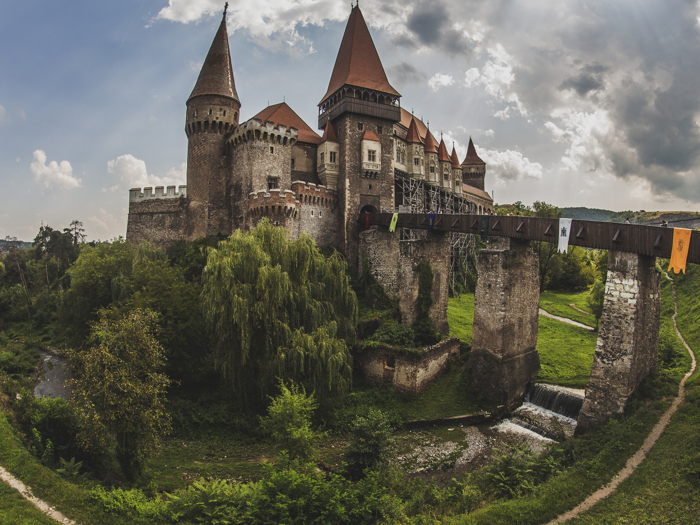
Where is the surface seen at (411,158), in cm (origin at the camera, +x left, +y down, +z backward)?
(-500, -865, -3559)

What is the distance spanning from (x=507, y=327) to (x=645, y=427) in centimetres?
763

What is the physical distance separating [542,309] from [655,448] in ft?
91.6

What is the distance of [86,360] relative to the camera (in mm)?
11119

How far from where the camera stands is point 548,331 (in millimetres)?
30148

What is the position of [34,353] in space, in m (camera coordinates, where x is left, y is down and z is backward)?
(23.01, 6.59, -30.40)

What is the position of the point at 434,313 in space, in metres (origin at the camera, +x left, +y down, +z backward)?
(-4.95, 2.98, -25.36)

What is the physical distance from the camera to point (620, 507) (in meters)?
9.86

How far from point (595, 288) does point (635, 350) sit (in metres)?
19.2

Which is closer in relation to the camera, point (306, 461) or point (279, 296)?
point (306, 461)

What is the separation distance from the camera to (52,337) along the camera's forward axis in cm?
3376

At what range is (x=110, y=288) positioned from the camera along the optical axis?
25.6 meters

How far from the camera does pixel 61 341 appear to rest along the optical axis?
30.9m

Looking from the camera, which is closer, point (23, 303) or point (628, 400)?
point (628, 400)

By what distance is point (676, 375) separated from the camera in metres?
16.3

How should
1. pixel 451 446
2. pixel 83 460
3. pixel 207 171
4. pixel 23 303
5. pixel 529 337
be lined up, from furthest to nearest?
pixel 23 303 → pixel 207 171 → pixel 529 337 → pixel 451 446 → pixel 83 460

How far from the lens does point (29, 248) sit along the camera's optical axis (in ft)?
166

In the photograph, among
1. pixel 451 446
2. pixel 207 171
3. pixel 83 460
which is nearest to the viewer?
pixel 83 460

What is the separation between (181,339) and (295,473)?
37.6 feet

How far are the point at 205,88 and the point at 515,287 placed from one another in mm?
24317

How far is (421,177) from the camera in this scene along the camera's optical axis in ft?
117

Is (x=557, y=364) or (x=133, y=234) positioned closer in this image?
(x=557, y=364)

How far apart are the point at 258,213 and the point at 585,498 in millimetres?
22669
